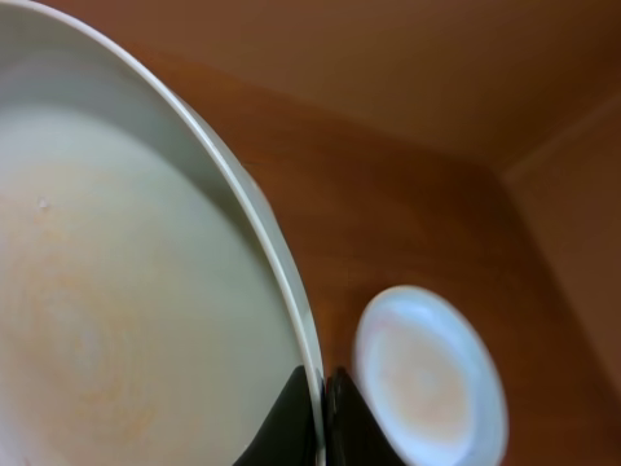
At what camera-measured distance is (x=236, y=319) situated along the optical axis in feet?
0.39

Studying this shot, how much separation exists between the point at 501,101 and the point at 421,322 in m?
0.42

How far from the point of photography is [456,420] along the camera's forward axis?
0.39m

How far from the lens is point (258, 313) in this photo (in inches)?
4.56

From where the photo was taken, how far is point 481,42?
1.795ft

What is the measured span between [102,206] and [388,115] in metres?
0.55

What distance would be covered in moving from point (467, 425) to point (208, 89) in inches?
17.09

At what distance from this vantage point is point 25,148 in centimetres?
13.7

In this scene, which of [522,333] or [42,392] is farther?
[522,333]

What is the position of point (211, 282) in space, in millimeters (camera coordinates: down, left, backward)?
(14, 28, -120)

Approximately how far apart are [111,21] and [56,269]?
37.6cm

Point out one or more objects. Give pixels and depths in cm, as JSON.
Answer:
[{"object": "pale mint-green plate", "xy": [79, 285], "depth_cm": 13.8}]

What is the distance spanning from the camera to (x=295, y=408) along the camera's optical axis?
0.07 m

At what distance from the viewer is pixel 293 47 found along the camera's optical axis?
49.2 centimetres

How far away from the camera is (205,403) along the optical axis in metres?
0.12

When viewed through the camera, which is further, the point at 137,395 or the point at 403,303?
the point at 403,303

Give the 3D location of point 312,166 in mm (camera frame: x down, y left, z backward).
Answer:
(-77, -3, -487)

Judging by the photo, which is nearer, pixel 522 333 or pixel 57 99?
pixel 57 99
